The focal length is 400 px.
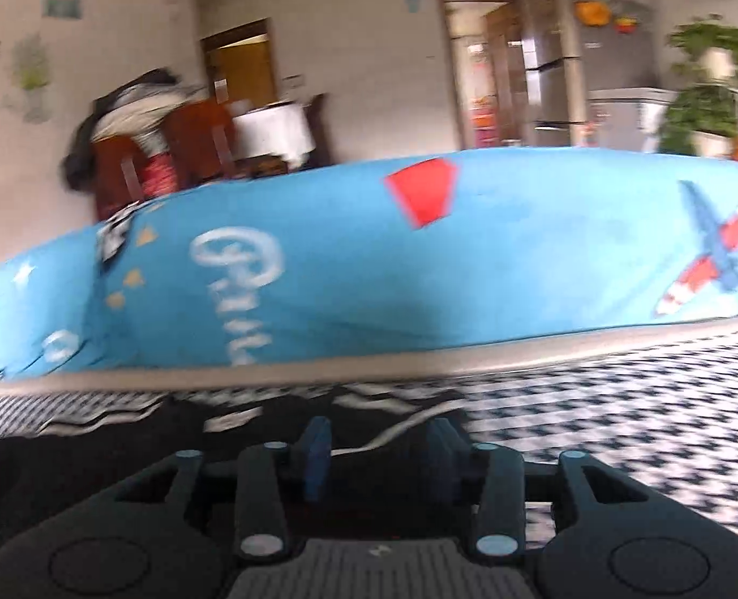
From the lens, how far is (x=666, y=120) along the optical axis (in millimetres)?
1090

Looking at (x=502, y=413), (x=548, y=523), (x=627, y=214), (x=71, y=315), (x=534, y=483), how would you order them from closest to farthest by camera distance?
1. (x=534, y=483)
2. (x=548, y=523)
3. (x=502, y=413)
4. (x=627, y=214)
5. (x=71, y=315)

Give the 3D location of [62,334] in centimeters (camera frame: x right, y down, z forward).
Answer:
(-39.0, 3.4, 39.8)

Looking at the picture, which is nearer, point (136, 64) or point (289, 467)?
point (289, 467)

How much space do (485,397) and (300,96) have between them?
4.099 m

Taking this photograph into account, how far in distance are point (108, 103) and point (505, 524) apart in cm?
180.8

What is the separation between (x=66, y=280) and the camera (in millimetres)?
386

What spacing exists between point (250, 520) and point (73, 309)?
1.545ft

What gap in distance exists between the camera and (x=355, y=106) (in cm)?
364.9

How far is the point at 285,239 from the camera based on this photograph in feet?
1.134

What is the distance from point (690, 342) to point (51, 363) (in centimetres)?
73.2

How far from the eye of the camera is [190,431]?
274 mm

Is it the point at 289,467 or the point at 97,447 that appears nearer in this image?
the point at 289,467

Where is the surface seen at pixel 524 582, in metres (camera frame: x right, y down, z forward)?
(0.022, 0.040, 0.044)

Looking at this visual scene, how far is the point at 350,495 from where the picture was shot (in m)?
0.205

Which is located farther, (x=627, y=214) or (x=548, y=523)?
(x=627, y=214)

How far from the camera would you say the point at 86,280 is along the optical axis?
1.243 feet

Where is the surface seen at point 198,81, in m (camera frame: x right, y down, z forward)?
(-1.336, -1.746, 2.610)

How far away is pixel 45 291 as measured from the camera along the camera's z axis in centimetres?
39.5

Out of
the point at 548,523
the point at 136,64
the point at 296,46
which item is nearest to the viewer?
the point at 548,523

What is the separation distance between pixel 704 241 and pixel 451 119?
380.8cm

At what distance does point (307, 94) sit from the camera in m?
3.660

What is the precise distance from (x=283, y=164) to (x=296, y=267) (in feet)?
5.159
